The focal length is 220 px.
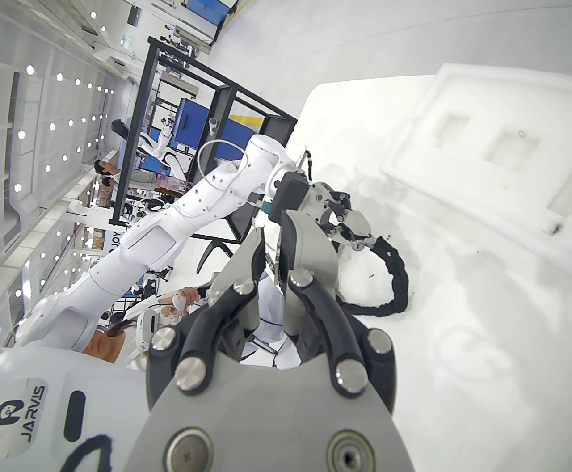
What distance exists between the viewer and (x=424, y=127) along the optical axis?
13.78 inches

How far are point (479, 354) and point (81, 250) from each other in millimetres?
6725

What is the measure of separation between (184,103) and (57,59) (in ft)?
13.11

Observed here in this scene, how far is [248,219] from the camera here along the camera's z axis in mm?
1297

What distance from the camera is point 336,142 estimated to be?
1.814 ft

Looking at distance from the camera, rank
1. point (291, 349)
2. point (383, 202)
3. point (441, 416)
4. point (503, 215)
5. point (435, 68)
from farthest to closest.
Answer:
point (435, 68) → point (291, 349) → point (383, 202) → point (441, 416) → point (503, 215)

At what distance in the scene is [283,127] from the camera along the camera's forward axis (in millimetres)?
1173

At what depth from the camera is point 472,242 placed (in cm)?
29.5

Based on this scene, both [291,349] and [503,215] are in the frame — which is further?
[291,349]

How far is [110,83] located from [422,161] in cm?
724.1

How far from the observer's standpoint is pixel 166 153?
9.163 ft

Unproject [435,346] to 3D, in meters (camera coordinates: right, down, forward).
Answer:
(0.238, 0.181, 0.305)

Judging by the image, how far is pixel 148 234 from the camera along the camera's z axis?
0.45 metres

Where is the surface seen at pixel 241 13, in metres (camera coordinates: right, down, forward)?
(-0.741, -4.279, 4.012)

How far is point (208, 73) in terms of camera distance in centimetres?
86.2

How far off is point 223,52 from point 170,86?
1368 millimetres

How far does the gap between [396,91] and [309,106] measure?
297 mm

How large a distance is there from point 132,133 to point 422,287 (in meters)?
1.12

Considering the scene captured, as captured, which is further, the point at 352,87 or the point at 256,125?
the point at 256,125

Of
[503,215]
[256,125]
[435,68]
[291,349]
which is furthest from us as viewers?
[256,125]

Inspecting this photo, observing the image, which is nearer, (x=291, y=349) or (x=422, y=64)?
(x=291, y=349)

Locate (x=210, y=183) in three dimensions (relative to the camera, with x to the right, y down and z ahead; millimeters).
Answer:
(-133, -82, 411)

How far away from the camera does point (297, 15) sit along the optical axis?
7.202 ft
